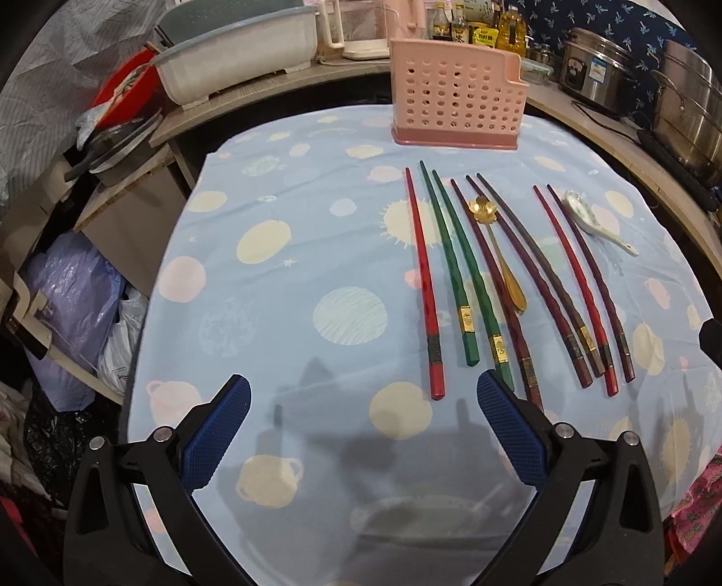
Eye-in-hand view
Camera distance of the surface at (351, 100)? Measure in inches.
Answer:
around 23.6in
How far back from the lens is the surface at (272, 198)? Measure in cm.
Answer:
around 26.9cm
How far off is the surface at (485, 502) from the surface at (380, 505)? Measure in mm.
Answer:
around 58mm
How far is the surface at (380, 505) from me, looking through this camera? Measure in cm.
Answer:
around 11.5cm
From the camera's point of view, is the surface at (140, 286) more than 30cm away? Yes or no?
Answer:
yes
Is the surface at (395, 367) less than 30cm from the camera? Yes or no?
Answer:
yes
